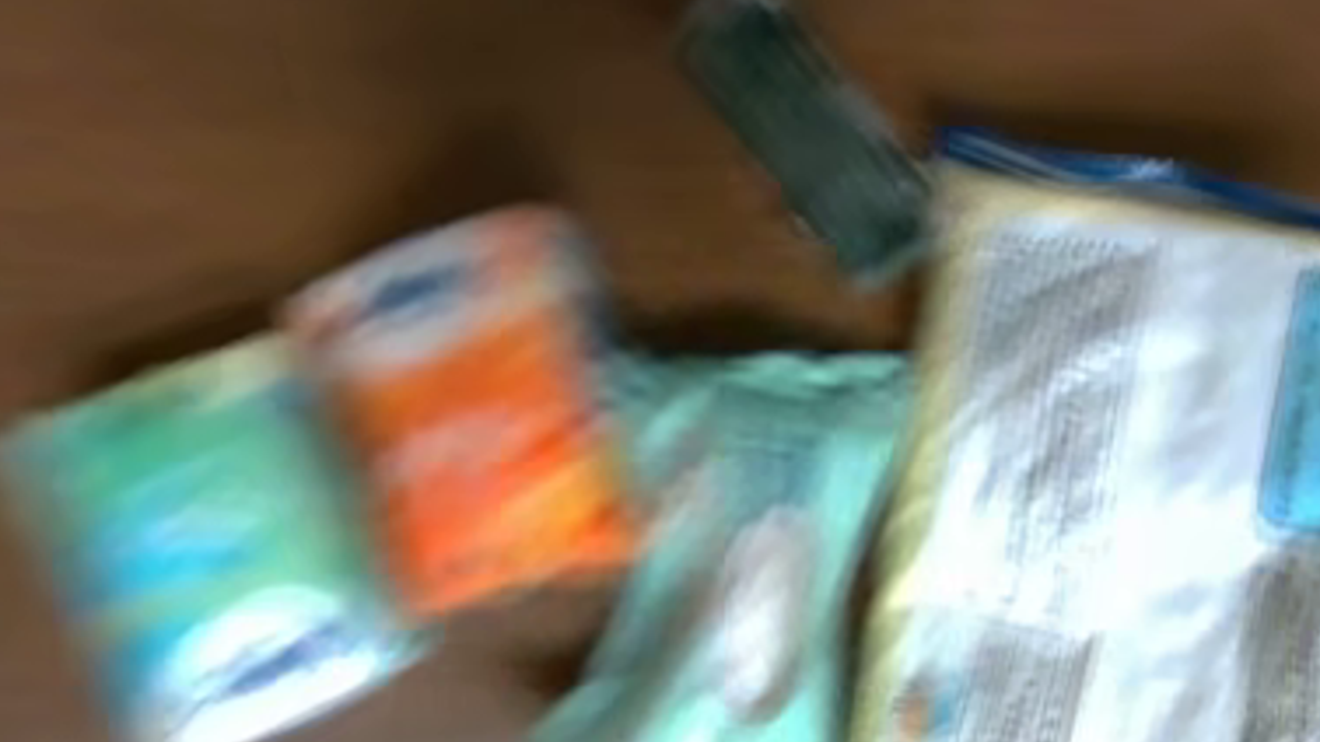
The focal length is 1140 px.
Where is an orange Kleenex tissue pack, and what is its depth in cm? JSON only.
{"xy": [439, 330], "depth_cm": 22.7}
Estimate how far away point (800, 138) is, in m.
0.279
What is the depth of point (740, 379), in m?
0.253
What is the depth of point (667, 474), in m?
0.244
